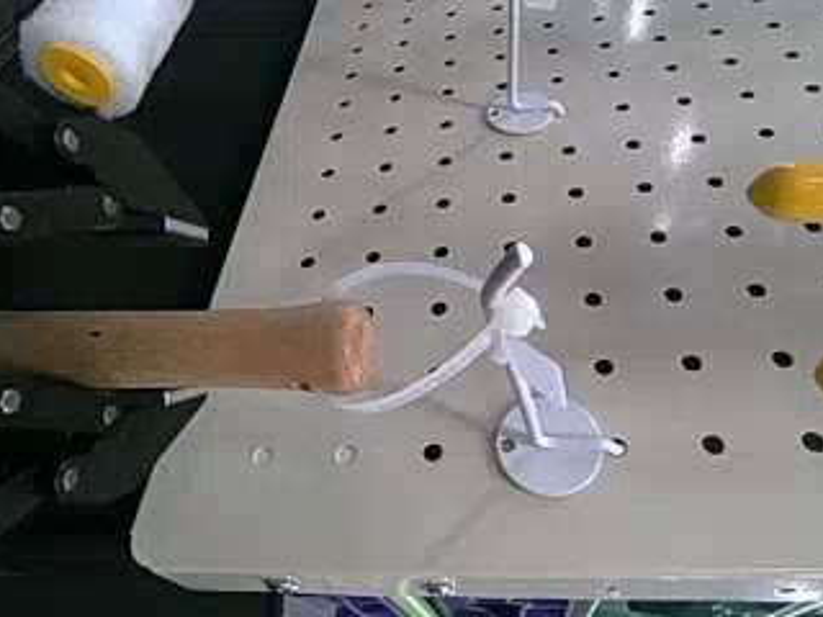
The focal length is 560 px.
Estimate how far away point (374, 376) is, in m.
0.201
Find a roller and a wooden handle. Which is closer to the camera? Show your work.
Roller: pixel (96, 42), depth ≈ 20.7 cm
Wooden handle: pixel (297, 348), depth ≈ 11.1 cm
Compare the depths: 11.1 < 20.7
Answer: wooden handle
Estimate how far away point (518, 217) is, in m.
0.238
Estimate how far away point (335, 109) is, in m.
0.307
